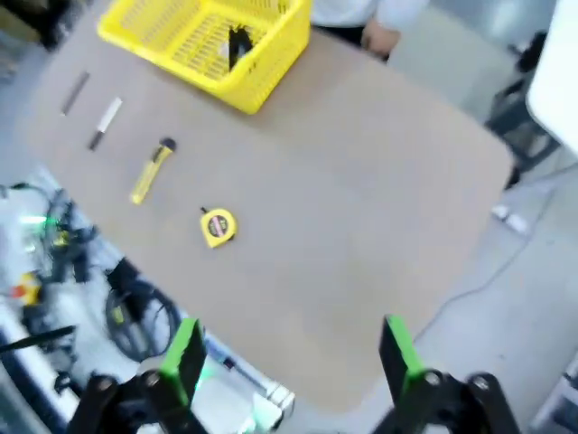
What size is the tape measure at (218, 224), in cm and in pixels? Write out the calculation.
Actual size ≈ 6.3 cm
Edge pixels: (218, 209), (218, 245)
Apparent size = 245 - 209 = 36 px
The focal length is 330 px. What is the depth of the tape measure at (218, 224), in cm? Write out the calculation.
Distance from the camera = focal length · actual size / apparent size = 330 · 6.3 / 36 = 57.8 cm
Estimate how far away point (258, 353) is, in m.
0.553
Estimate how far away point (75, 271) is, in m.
0.782
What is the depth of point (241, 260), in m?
0.572
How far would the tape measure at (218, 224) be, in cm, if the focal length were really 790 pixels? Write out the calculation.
Distance from the camera = focal length · actual size / apparent size = 790 · 6.3 / 36 = 138.2 cm
